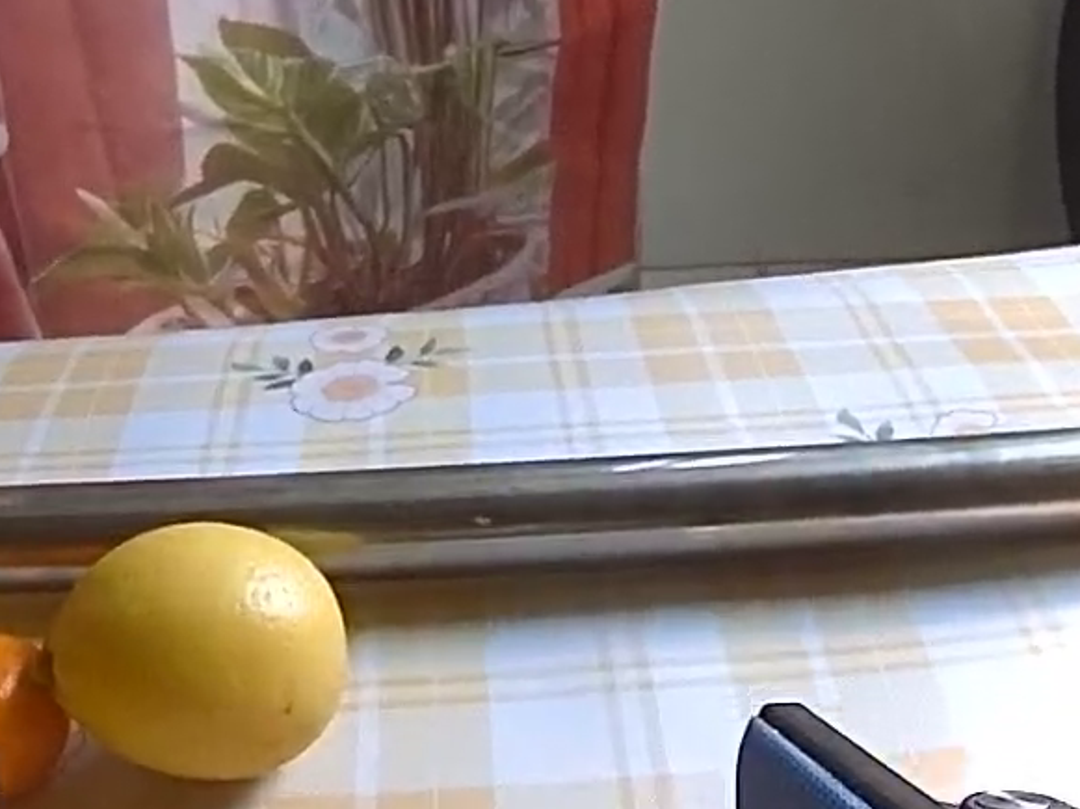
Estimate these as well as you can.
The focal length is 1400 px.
**Question:** Distance of the large yellow lemon at pixel (194, 646) from the lens?
A. 116.1 cm B. 27.2 cm C. 240.0 cm D. 56.2 cm
**Answer:** B.

**Question:** What distance is there between the orange at pixel (28, 739) and the large yellow lemon at pixel (194, 646)?
A. 0.7 cm B. 1.2 cm C. 4.4 cm D. 2.3 cm
**Answer:** C.

**Question:** need width of the large yellow lemon at pixel (194, 646)
A. 6.1 cm B. 11.2 cm C. 20.5 cm D. 37.6 cm
**Answer:** A.

